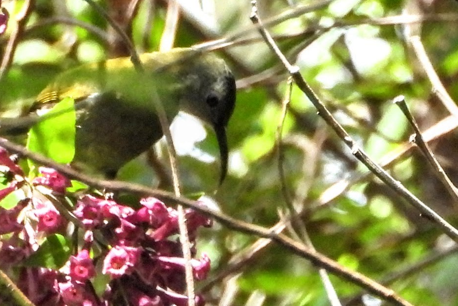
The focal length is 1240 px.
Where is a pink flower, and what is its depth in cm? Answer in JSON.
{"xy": [195, 263], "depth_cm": 33.8}
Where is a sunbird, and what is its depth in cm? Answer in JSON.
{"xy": [135, 107], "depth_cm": 44.3}
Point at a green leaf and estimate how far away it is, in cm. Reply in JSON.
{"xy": [55, 133], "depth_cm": 34.8}
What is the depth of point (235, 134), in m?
0.503
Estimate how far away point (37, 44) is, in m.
0.532
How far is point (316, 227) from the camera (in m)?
0.529
